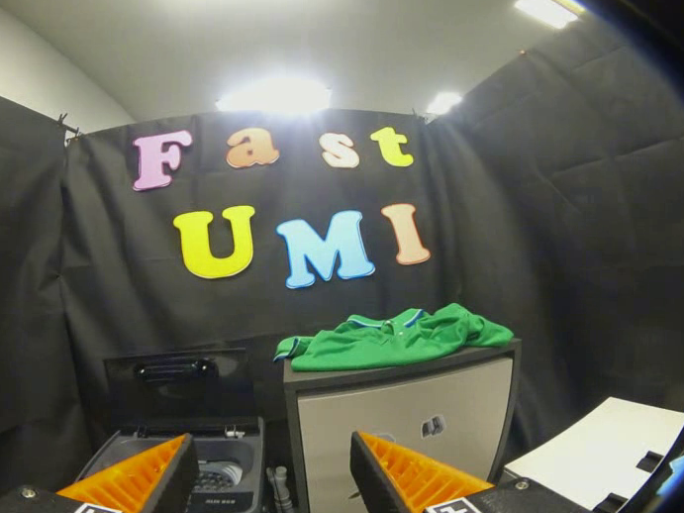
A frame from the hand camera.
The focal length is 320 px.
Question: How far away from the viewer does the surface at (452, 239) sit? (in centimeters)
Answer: 138.7 cm

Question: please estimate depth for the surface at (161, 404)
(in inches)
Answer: 22.9 in

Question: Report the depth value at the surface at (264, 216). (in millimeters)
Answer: 1262 mm

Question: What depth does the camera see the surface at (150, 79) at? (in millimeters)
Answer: 1806 mm

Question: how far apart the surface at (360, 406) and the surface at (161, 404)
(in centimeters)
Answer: 49.1 cm

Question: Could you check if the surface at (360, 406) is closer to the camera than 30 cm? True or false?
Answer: false

